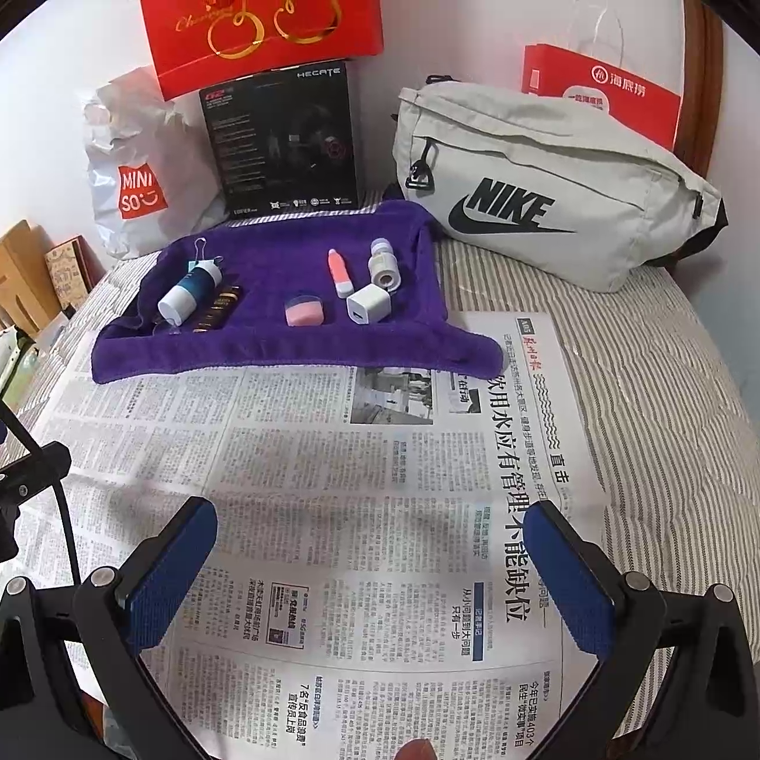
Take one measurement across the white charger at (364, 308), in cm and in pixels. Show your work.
Real size ≈ 4.1 cm
Edge pixels: (350, 317), (389, 293)
Size in the image = √((389 − 350)² + (317 − 293)²) = 46 px
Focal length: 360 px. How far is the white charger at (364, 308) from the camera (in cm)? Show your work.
Distance = focal length × real size / size in the image = 360 × 4.1 / 46 = 32.1 cm
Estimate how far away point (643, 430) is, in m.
0.235
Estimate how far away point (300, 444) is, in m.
0.254
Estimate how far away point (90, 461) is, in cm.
25.0
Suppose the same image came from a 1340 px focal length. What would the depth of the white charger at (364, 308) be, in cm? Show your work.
Distance = focal length × real size / size in the image = 1340 × 4.1 / 46 = 119.4 cm
